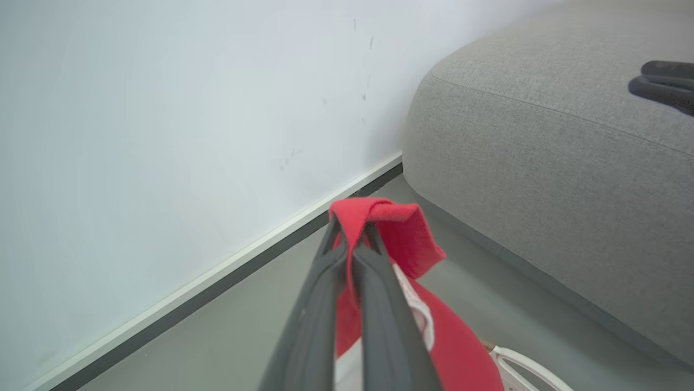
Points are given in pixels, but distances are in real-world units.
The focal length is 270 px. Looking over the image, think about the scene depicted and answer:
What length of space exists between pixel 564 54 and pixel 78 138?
2.109 feet

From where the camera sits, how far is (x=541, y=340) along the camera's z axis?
0.432m

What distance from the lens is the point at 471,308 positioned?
483mm

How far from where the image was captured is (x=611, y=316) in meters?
0.334

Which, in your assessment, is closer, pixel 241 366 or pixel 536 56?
pixel 536 56

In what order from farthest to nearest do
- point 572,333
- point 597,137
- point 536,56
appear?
point 572,333 > point 536,56 > point 597,137

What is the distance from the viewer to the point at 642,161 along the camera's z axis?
0.259 meters

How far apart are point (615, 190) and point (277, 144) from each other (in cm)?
46.6

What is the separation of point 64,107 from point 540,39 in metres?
0.613

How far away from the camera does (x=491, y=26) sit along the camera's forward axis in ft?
2.165

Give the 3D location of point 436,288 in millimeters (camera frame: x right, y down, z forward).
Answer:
(173, 162, 517)

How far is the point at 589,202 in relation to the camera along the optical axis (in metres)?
0.296

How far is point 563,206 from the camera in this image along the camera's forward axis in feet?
1.045

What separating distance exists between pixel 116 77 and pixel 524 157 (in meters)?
0.510

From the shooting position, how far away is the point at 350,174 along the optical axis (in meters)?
0.609

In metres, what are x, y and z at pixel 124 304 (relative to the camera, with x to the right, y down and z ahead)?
(-0.378, 0.166, 0.421)

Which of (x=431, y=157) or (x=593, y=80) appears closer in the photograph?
(x=593, y=80)

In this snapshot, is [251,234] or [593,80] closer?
[593,80]

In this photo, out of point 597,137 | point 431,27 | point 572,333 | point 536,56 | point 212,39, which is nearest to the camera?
point 597,137

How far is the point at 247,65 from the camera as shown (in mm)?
369

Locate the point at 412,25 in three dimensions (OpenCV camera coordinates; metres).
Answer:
(0.126, -0.360, 0.512)

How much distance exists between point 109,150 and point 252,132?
18.8 cm

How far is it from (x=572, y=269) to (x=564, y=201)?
0.099 meters
